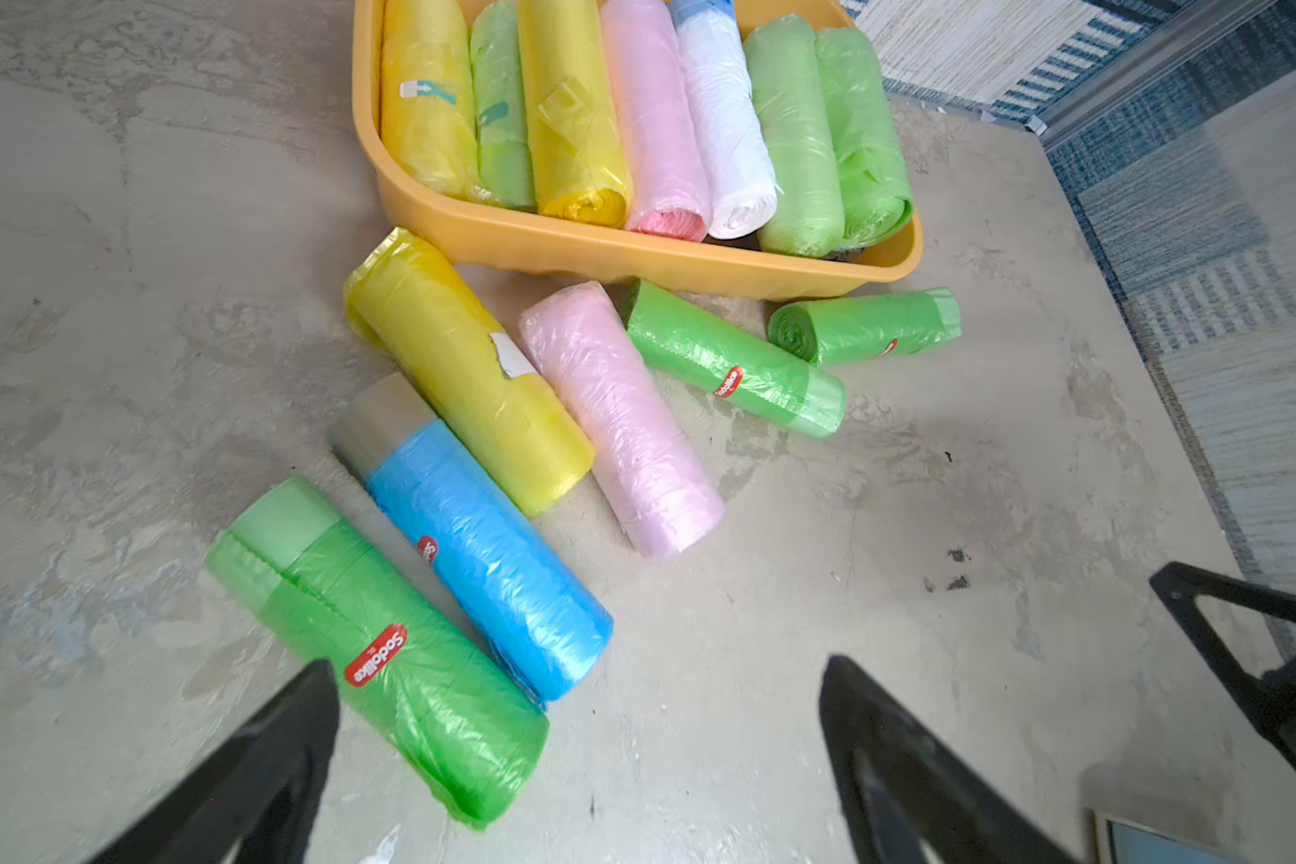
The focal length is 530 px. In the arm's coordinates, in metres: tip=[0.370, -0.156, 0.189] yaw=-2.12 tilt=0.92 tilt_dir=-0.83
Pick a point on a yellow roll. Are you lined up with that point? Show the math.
Yellow roll: at (465, 382)
Where the gripper would land, going straight down: (467, 645)
Error right in the image ≈ -0.011 m
Error up in the image ≈ 0.101 m
Image right, in the arm's axes = (cos(yaw), sin(yaw)) = (cos(-2.12), sin(-2.12)) = (-0.522, -0.853)
Image up, in the arm's axes = (-sin(yaw), cos(yaw)) = (0.853, -0.522)
Move = error right · image right + error up · image up = -0.011 · (-0.522, -0.853) + 0.101 · (0.853, -0.522) = (0.092, -0.043) m
Target = tip + move = (0.370, -0.156) + (0.092, -0.043) = (0.462, -0.199) m
Length of the move = √(0.092² + (-0.043)²) = 0.102 m
Lined up (within 0.02 m)? 0.102 ≥ 0.02, so no
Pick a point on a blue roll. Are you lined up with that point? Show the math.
Blue roll: at (483, 561)
Where the gripper would land, going straight down: (467, 645)
Error right in the image ≈ 0.003 m
Error up in the image ≈ 0.030 m
Image right, in the arm's axes = (cos(yaw), sin(yaw)) = (cos(-2.12), sin(-2.12)) = (-0.522, -0.853)
Image up, in the arm's axes = (-sin(yaw), cos(yaw)) = (0.853, -0.522)
Move = error right · image right + error up · image up = 0.003 · (-0.522, -0.853) + 0.030 · (0.853, -0.522) = (0.024, -0.018) m
Target = tip + move = (0.370, -0.156) + (0.024, -0.018) = (0.394, -0.174) m
Length of the move = √(0.024² + (-0.018)²) = 0.030 m
Lined up (within 0.02 m)? 0.030 ≥ 0.02, so no
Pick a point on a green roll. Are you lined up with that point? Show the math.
Green roll: at (384, 655)
Where the gripper would land, going straight down: (467, 645)
Error right in the image ≈ -0.031 m
Error up in the image ≈ -0.003 m
Image right, in the arm's axes = (cos(yaw), sin(yaw)) = (cos(-2.12), sin(-2.12)) = (-0.522, -0.853)
Image up, in the arm's axes = (-sin(yaw), cos(yaw)) = (0.853, -0.522)
Move = error right · image right + error up · image up = -0.031 · (-0.522, -0.853) + (-0.003) · (0.853, -0.522) = (0.014, 0.028) m
Target = tip + move = (0.370, -0.156) + (0.014, 0.028) = (0.384, -0.128) m
Length of the move = √(0.014² + 0.028²) = 0.031 m
Lined up (within 0.02 m)? 0.031 ≥ 0.02, so no
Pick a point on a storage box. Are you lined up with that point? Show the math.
Storage box: at (588, 249)
Where the gripper would land, going straight down: (467, 645)
Error right in the image ≈ 0.040 m
Error up in the image ≈ 0.165 m
Image right, in the arm's axes = (cos(yaw), sin(yaw)) = (cos(-2.12), sin(-2.12)) = (-0.522, -0.853)
Image up, in the arm's axes = (-sin(yaw), cos(yaw)) = (0.853, -0.522)
Move = error right · image right + error up · image up = 0.040 · (-0.522, -0.853) + 0.165 · (0.853, -0.522) = (0.120, -0.120) m
Target = tip + move = (0.370, -0.156) + (0.120, -0.120) = (0.490, -0.276) m
Length of the move = √(0.120² + (-0.120)²) = 0.170 m
Lined up (within 0.02 m)? 0.170 ≥ 0.02, so no
